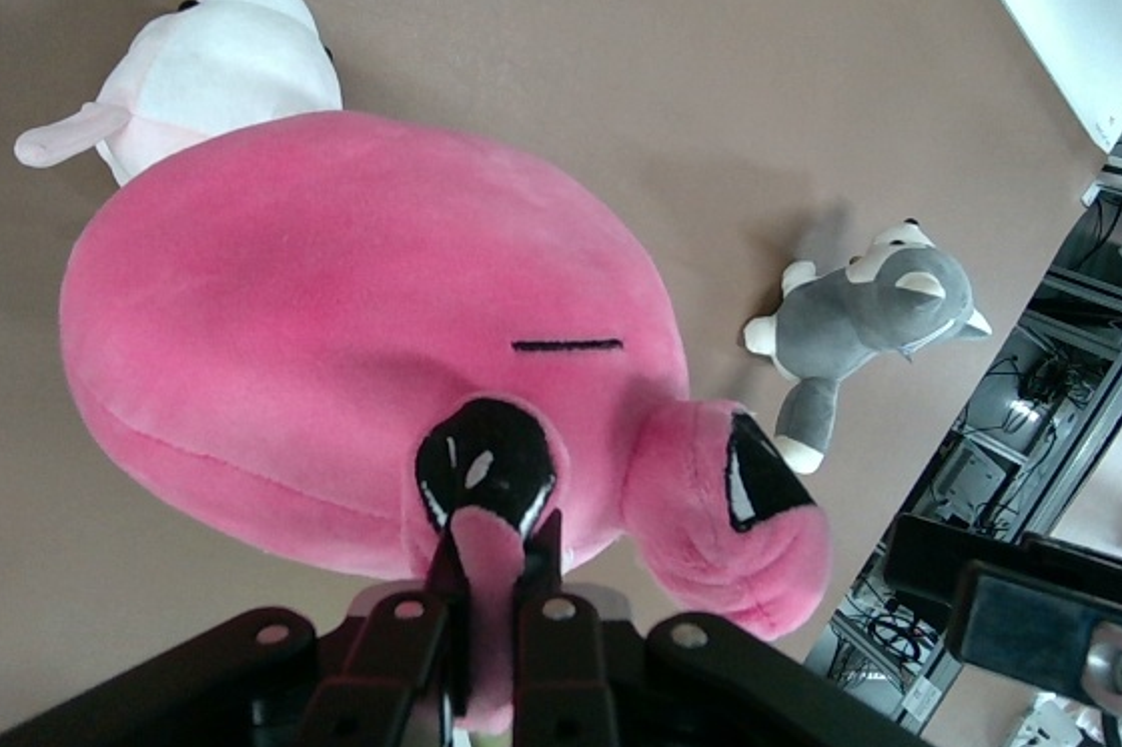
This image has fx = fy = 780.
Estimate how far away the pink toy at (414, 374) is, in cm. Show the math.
Actual size ~ 17.6 cm
Endpoints: (147, 175), (766, 638)
Apparent size = sqrt((766 - 147)**2 + (638 - 175)**2) = 773 px
Depth = focal length * actual size / apparent size = 780 * 17.6 / 773 = 17.8 cm
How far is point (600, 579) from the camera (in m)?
0.773
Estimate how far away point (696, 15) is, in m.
0.624
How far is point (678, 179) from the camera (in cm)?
67.9
